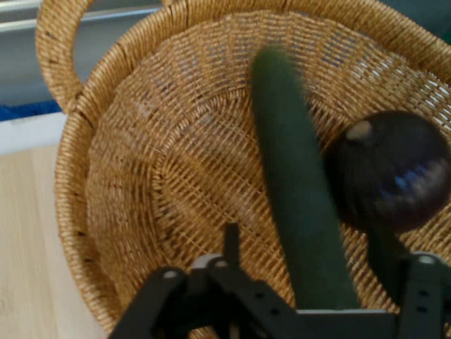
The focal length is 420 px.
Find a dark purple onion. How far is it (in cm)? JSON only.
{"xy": [394, 176], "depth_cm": 24.7}
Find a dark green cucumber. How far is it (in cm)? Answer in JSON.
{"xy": [296, 191], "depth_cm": 25.5}
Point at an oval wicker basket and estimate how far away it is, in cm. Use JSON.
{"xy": [141, 176], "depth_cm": 29.8}
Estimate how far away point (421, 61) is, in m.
0.299
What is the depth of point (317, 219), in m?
0.244
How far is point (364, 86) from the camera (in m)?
0.325
